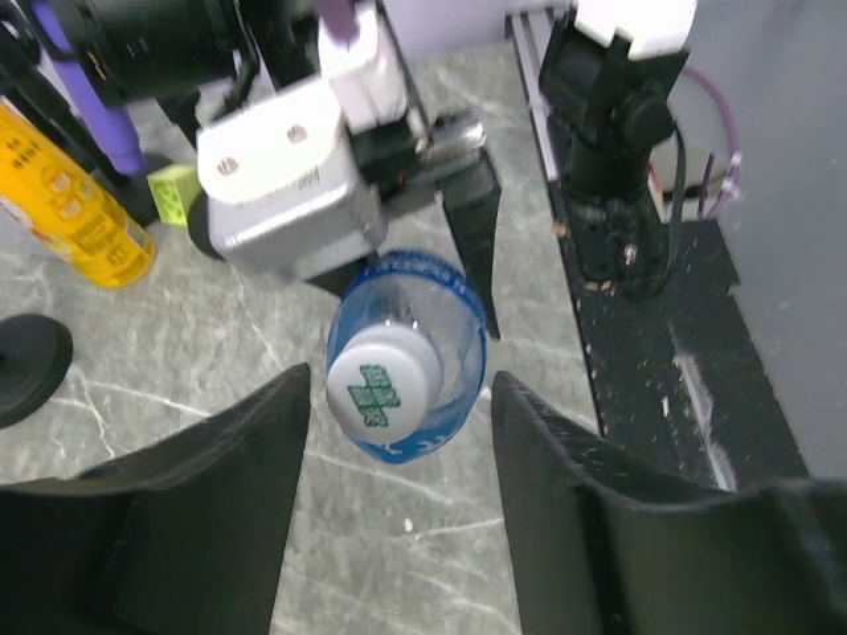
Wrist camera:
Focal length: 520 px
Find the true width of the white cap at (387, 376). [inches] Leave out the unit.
1.1
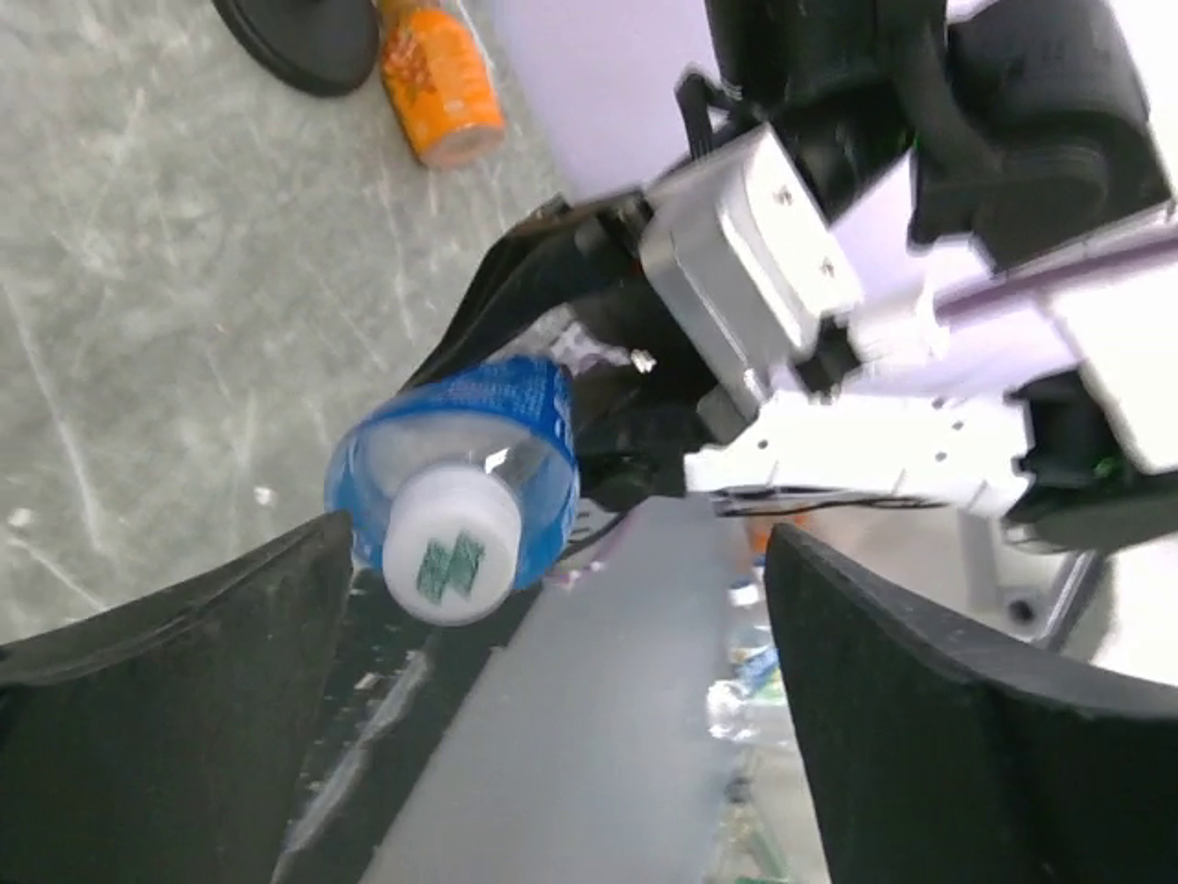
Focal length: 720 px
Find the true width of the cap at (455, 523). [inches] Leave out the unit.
1.1
